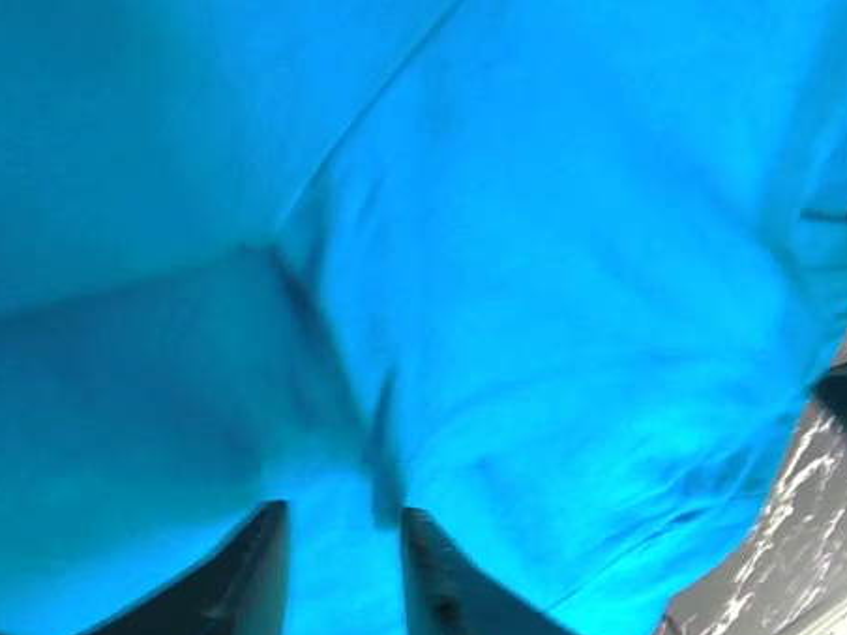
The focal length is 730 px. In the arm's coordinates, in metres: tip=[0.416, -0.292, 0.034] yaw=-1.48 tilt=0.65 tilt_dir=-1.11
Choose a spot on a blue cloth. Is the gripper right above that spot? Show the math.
Blue cloth: pixel (132, 253)
Going straight down, the gripper lands at: (308, 482)
Offset right in the image ≈ -0.028 m
Offset up in the image ≈ 0.059 m
Image right, in the arm's axes = (cos(yaw), sin(yaw)) = (cos(-1.48), sin(-1.48)) = (0.091, -0.996)
Image up, in the arm's axes = (-sin(yaw), cos(yaw)) = (0.996, 0.091)
Move = offset right * image right + offset up * image up = -0.028 * (0.091, -0.996) + 0.059 * (0.996, 0.091) = (0.056, 0.033) m
Goal = tip + move = (0.416, -0.292) + (0.056, 0.033) = (0.472, -0.259) m
Length of the move = sqrt(0.056^2 + 0.033^2) = 0.065 m
Lined up (within 0.02 m)? 0.065 >= 0.02, so no
